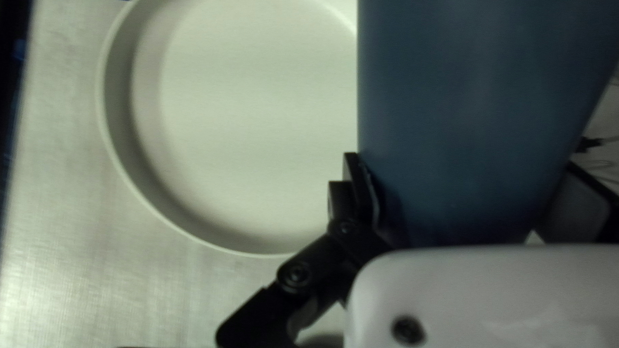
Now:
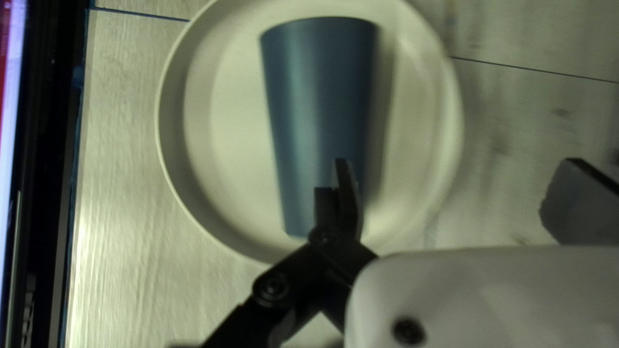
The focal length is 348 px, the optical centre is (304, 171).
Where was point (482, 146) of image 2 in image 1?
hidden
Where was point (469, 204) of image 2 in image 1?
hidden
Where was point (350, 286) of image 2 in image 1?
on the gripper
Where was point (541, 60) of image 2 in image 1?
hidden
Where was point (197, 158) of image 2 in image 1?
[147, 134]
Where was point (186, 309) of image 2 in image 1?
[132, 303]
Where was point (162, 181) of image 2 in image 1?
[108, 159]
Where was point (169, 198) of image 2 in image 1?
[115, 177]
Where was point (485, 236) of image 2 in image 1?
hidden
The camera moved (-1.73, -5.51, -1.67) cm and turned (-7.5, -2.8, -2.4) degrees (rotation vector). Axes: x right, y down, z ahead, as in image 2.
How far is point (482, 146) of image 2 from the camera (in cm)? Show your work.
Match in image 1: hidden, so can't triangulate
Depth by eye: about 32.0 cm
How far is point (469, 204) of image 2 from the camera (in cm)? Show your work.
Match in image 1: hidden, so can't triangulate
Depth by eye: about 31.9 cm
